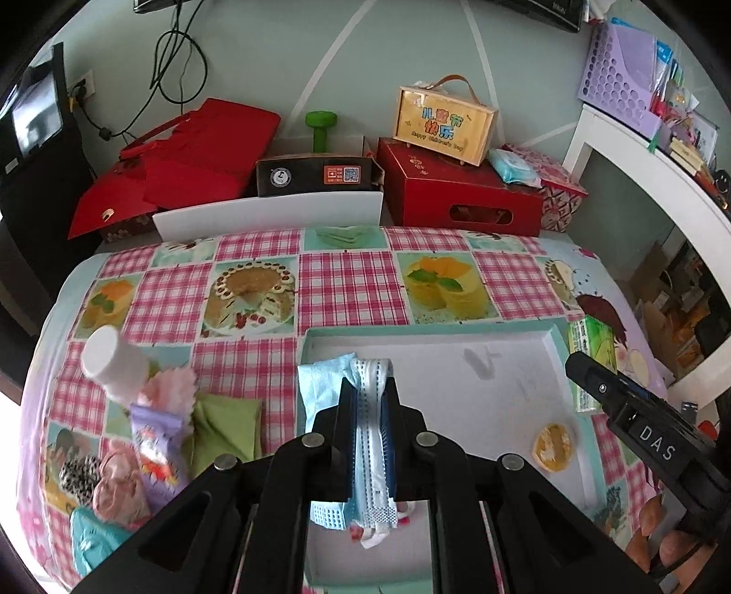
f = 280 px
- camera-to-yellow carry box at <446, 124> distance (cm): 45
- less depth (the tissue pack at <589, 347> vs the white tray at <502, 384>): tissue pack
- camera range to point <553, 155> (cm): 61
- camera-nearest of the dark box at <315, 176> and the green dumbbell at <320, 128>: dark box
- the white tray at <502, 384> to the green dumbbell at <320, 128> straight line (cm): 60
